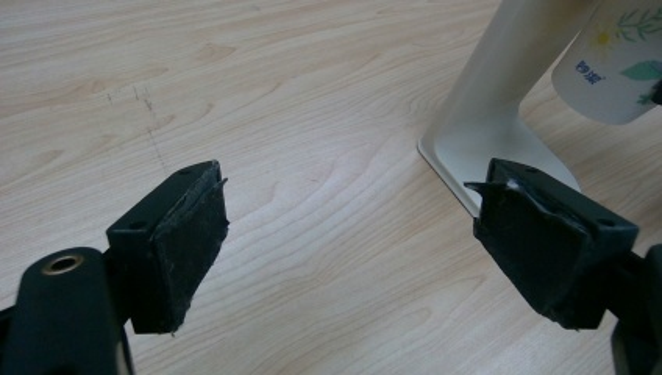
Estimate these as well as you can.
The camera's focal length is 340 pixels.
> I want the one farther from the camera, the spot at pixel (x=328, y=102) or the white stand located at (x=500, y=102).
spot at pixel (x=328, y=102)
> How far off is the spot at pixel (x=327, y=47) from whoever took this picture? (in meters)
0.34
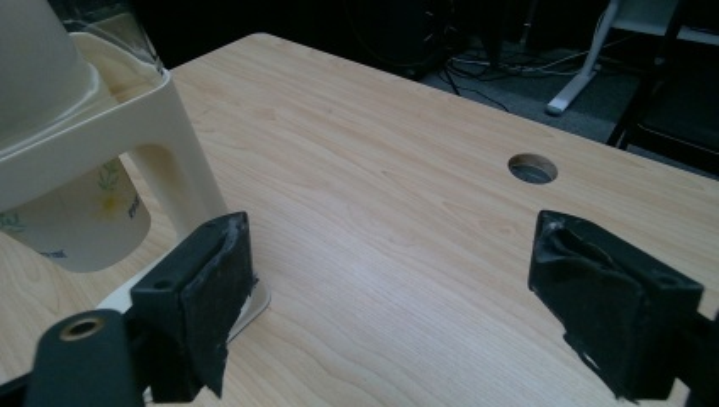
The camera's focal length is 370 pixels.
> I want the one farther from the camera, the lowest cup located at (x=77, y=221) or the spot at pixel (x=200, y=302).
lowest cup located at (x=77, y=221)
> How far off is the stand located at (x=160, y=128) from whoever took this picture? (in meters)
0.16
